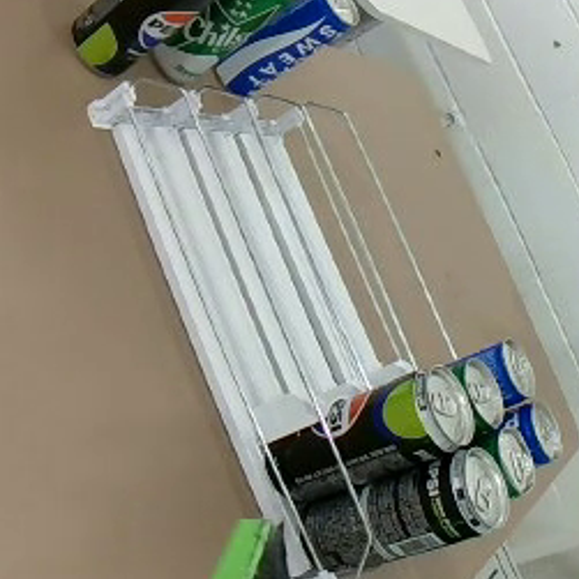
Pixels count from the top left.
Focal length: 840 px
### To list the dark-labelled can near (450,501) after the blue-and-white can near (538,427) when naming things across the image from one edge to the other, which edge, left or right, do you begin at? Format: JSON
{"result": "right"}

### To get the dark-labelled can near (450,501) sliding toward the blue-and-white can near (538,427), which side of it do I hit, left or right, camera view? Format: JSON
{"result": "left"}

